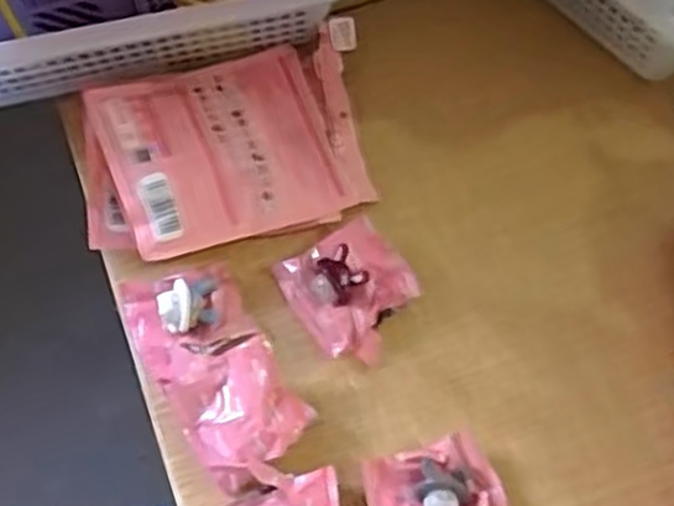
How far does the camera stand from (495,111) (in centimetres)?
62.7

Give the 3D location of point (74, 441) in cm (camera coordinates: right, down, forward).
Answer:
(-39.1, 28.1, 126.6)

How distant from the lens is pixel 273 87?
599 mm

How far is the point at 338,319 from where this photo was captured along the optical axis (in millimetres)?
549

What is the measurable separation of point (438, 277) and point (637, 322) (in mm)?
136

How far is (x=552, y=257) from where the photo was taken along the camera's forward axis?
58.4cm

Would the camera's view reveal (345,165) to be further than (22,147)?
No

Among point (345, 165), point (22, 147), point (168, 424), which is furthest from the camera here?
point (22, 147)

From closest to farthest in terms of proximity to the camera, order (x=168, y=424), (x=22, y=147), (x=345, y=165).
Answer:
1. (x=168, y=424)
2. (x=345, y=165)
3. (x=22, y=147)

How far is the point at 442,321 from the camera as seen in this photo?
56.3 centimetres

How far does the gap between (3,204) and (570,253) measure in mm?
1085

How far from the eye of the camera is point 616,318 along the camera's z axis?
56.5 cm

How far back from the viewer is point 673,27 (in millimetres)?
542

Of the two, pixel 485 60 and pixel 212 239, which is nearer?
pixel 212 239

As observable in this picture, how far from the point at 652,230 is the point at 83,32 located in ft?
1.30

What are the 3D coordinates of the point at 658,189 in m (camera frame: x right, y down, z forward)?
(0.227, -0.044, 0.599)

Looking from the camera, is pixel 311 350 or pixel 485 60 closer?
pixel 311 350

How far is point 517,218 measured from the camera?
0.60 meters

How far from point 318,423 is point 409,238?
14.2 cm

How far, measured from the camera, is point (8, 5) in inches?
21.55

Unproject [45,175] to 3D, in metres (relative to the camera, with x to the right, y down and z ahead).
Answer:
(-0.478, -0.127, 1.412)

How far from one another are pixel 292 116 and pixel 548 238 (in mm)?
196

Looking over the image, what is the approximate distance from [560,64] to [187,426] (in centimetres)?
37.9
